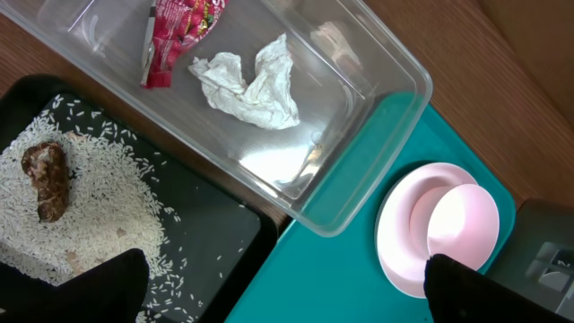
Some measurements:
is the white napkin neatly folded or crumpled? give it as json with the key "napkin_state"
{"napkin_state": "crumpled"}
Estimate depth: the red wrapper at pixel (179, 26). [centimeters] No need to be exact.
28 centimeters
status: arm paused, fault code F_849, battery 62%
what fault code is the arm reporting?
the arm is reporting fault code F_849.
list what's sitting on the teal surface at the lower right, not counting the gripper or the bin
pink cup, pink saucer
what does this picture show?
a top-down view of a wooden table with a clear plastic bin holding a red wrapper and a crumpled napkin, a black tray with scattered rice and a brown lump, and a pink cup and saucer on a teal surface.
